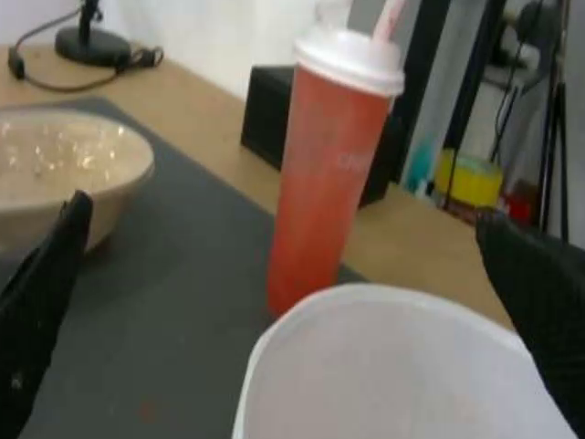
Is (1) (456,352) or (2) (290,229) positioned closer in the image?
(1) (456,352)

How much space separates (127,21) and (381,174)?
0.74 metres

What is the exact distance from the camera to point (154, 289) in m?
0.39

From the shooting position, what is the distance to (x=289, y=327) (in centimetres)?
25.7

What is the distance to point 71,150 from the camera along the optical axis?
1.429 ft

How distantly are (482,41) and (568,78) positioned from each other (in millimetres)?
1372

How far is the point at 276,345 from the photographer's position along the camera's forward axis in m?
0.25

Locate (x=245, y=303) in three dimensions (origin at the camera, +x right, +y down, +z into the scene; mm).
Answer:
(-45, 59, 415)

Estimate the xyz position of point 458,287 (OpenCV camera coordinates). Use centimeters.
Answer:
(19.7, 6.1, 55.0)

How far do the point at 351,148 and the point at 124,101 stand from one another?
503 mm

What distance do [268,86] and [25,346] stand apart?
1.943ft

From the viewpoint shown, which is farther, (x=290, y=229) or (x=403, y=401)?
(x=290, y=229)

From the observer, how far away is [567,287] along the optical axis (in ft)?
0.30

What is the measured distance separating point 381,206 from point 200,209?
28.3 cm

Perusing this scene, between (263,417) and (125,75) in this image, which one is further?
(125,75)

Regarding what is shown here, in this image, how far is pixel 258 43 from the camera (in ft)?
2.79

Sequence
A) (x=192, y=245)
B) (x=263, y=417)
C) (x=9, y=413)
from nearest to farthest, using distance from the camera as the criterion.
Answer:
(x=9, y=413) < (x=263, y=417) < (x=192, y=245)

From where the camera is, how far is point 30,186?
0.40 m

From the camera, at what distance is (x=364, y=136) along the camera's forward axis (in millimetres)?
341

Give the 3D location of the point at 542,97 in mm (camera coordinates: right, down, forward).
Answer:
(1159, -428, 2180)

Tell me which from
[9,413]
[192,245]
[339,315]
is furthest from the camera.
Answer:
[192,245]

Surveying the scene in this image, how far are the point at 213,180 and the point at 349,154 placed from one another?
279 millimetres

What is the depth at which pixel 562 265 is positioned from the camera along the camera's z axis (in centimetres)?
9.5
